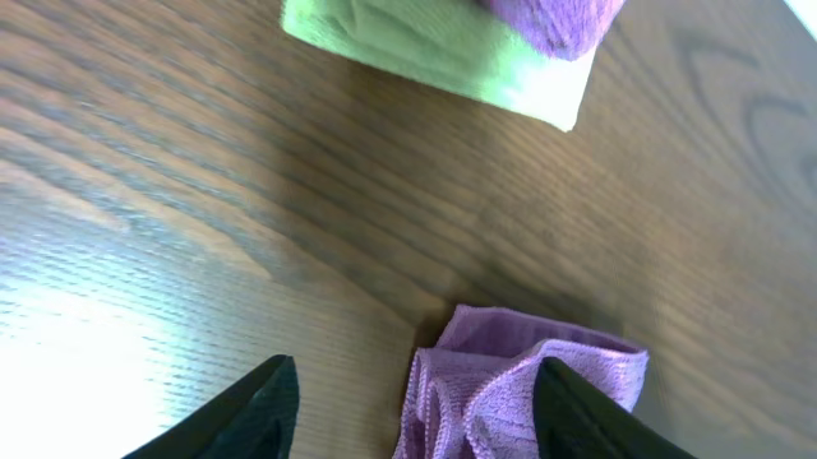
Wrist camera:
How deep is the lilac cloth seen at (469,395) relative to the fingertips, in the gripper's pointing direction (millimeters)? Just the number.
67
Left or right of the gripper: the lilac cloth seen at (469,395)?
right
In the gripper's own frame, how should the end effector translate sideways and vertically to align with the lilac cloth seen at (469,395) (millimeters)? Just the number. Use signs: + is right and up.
(27, -80)
